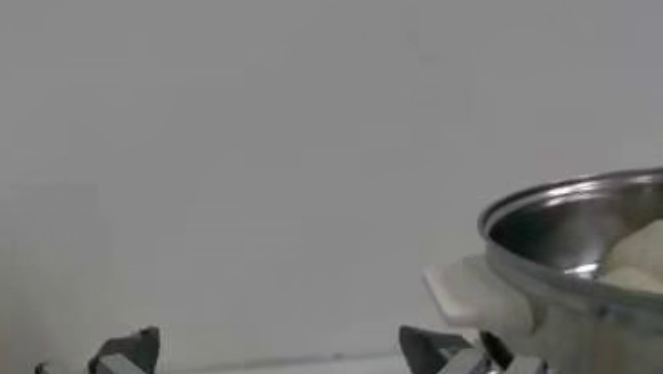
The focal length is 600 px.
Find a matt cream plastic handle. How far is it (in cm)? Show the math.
Position in the image: (481, 303)
Opposite edges: (440, 312), (515, 289)
Size in the image = √((515 - 440)² + (312 - 289)²) = 78 px
True size ≈ 4.3 cm
Depth = focal length · true size / size in the image = 600 · 4.3 / 78 = 33.1 cm
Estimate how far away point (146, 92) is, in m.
0.670
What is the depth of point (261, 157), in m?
0.674
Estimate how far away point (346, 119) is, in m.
0.659
